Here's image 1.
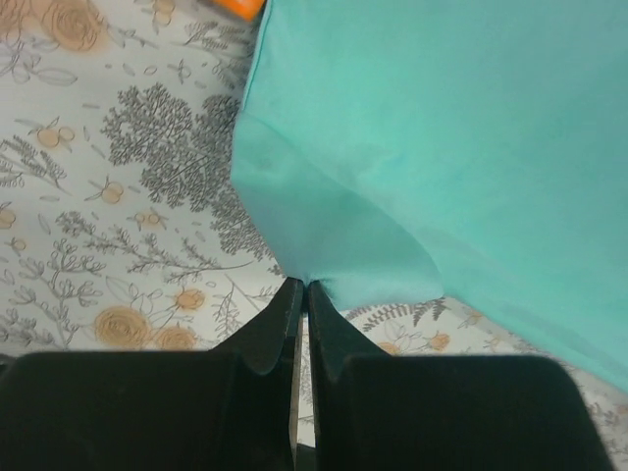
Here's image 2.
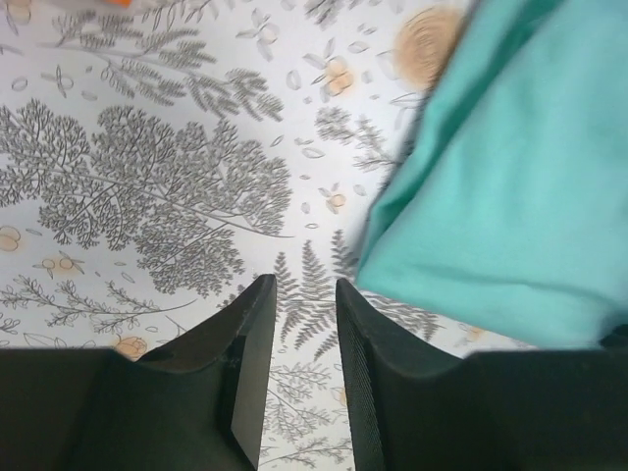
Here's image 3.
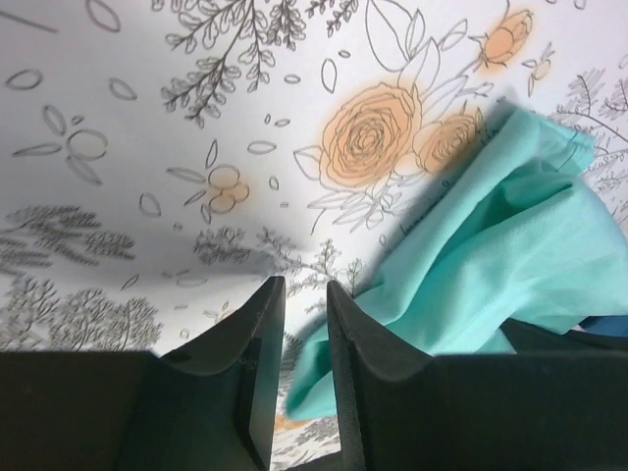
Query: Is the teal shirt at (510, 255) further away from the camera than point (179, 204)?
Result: yes
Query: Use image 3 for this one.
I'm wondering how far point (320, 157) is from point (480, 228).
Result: 9.8 centimeters
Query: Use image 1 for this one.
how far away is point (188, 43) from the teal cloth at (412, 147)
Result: 15.9 centimeters
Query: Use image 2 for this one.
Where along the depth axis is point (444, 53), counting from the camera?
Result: 20.1 centimeters
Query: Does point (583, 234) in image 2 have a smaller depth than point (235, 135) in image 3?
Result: no
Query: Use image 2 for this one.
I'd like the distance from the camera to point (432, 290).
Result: 23.4 centimeters
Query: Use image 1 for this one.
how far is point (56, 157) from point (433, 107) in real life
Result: 24.7 centimeters
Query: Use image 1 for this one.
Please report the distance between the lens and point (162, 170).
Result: 24.9 centimeters
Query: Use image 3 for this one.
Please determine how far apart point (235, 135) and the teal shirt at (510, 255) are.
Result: 13.6 centimeters
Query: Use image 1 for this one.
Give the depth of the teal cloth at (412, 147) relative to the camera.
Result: 27.0 centimeters
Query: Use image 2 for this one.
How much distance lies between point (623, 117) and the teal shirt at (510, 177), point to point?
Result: 7.0 centimeters
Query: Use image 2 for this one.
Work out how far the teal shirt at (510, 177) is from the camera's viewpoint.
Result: 20.2 centimeters
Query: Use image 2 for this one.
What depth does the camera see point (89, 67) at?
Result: 17.7 centimeters
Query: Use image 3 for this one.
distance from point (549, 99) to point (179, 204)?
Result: 15.6 centimeters
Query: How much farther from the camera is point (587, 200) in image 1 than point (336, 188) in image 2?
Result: 8.0 centimeters
